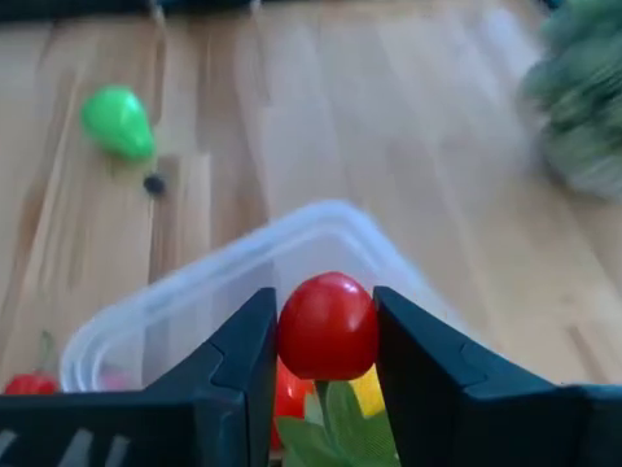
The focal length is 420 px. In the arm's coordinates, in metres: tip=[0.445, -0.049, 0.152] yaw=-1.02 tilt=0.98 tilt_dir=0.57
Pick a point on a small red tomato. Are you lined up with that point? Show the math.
Small red tomato: at (328, 328)
Spot straight below the gripper: (328, 307)
Error right in the picture ≈ -0.001 m
Error up in the picture ≈ -0.011 m
Picture right, in the arm's axes = (cos(yaw), sin(yaw)) = (cos(-1.02), sin(-1.02)) = (0.523, -0.852)
Picture up, in the arm's axes = (-sin(yaw), cos(yaw)) = (0.852, 0.523)
Move = error right × picture right + error up × picture up = -0.001 × (0.523, -0.852) + (-0.011) × (0.852, 0.523) = (-0.010, -0.005) m
Target = tip + move = (0.445, -0.049) + (-0.010, -0.005) = (0.435, -0.054) m
Length of the move = √((-0.010)² + (-0.005)²) = 0.011 m
Lined up (within 0.02 m)? 0.011 < 0.02, so yes
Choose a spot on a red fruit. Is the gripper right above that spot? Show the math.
Red fruit: at (29, 383)
Spot straight below the gripper: (328, 307)
Error right in the picture ≈ -0.162 m
Error up in the picture ≈ 0.020 m (as if seen from straight overhead; perspective puts the point's pixel below the landing spot)
Picture right, in the arm's axes = (cos(yaw), sin(yaw)) = (cos(-1.02), sin(-1.02)) = (0.523, -0.852)
Picture up, in the arm's axes = (-sin(yaw), cos(yaw)) = (0.852, 0.523)
Move = error right × picture right + error up × picture up = -0.162 × (0.523, -0.852) + 0.020 × (0.852, 0.523) = (-0.068, 0.148) m
Target = tip + move = (0.445, -0.049) + (-0.068, 0.148) = (0.377, 0.099) m
Length of the move = √((-0.068)² + 0.148²) = 0.163 m
Lined up (within 0.02 m)? 0.163 ≥ 0.02, so no
